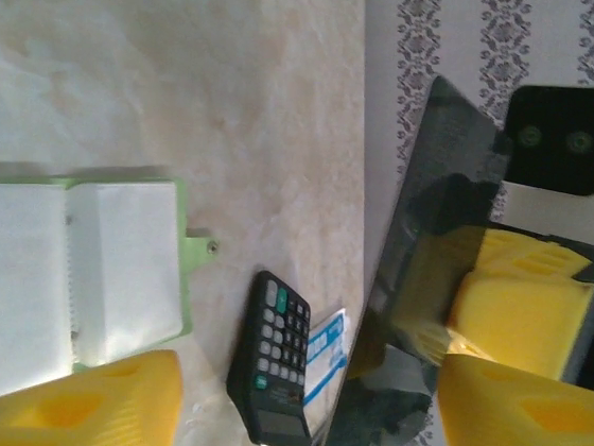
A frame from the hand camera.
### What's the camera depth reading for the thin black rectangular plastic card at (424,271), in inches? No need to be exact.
4 in

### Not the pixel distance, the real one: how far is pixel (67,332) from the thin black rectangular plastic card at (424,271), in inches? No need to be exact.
7 in

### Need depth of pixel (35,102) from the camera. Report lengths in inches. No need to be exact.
8 in

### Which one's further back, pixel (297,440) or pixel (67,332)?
pixel (297,440)

